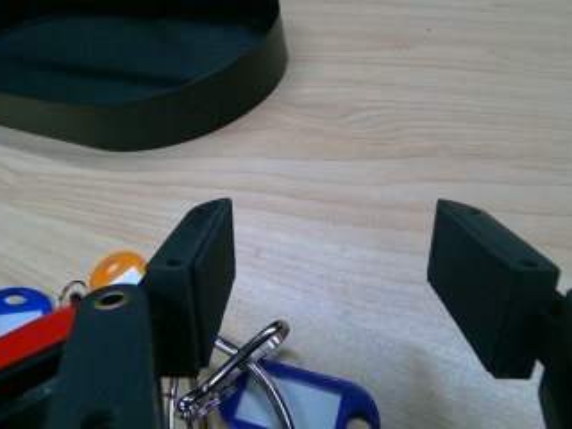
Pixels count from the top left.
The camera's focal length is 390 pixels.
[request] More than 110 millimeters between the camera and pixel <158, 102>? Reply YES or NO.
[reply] YES
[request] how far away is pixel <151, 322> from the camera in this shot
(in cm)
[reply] Estimated at 6.5 centimeters.
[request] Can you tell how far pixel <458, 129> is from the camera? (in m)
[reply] Roughly 0.182 meters.
